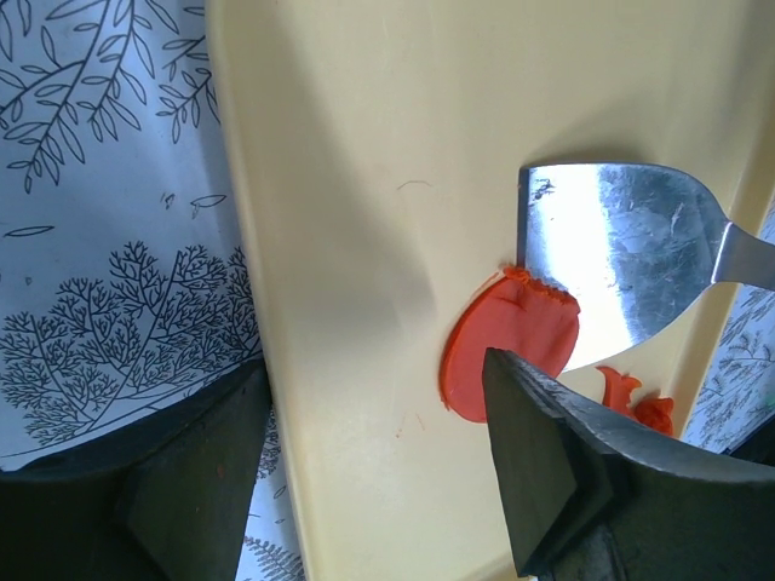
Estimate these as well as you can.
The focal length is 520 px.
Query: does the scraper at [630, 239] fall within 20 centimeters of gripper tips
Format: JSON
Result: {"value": true}
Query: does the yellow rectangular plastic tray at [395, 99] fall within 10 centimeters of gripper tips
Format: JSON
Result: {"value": true}
